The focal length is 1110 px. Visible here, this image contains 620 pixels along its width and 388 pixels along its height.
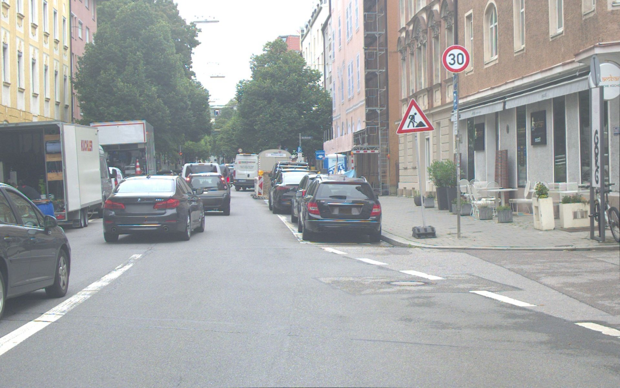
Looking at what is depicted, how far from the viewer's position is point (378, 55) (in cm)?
6795

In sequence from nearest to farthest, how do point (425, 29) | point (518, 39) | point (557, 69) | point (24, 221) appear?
point (24, 221), point (557, 69), point (518, 39), point (425, 29)

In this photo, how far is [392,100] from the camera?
62.9 metres

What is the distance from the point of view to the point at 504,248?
21153mm

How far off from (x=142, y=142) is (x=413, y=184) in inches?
532

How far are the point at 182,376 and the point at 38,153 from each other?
26983mm

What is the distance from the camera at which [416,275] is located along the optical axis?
1620 centimetres

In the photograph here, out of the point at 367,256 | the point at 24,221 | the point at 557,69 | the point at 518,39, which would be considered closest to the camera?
the point at 24,221

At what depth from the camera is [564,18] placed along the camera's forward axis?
2882 centimetres

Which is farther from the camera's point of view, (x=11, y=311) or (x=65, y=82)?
(x=65, y=82)

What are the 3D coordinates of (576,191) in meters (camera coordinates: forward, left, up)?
(25.98, -6.31, -0.04)

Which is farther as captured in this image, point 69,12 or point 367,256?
point 69,12

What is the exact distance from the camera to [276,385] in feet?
26.2

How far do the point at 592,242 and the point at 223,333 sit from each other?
1237 centimetres

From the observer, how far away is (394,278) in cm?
1571

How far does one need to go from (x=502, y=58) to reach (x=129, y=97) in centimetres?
3575

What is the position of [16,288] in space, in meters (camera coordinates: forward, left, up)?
(11.74, 3.09, -1.04)

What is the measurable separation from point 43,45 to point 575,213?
42.7 meters

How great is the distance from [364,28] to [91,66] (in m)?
24.1

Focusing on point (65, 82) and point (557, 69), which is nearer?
point (557, 69)

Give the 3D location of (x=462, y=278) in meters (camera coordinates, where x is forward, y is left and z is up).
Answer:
(15.62, -2.19, -1.24)

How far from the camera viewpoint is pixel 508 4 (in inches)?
1362

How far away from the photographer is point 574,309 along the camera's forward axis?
12290 millimetres
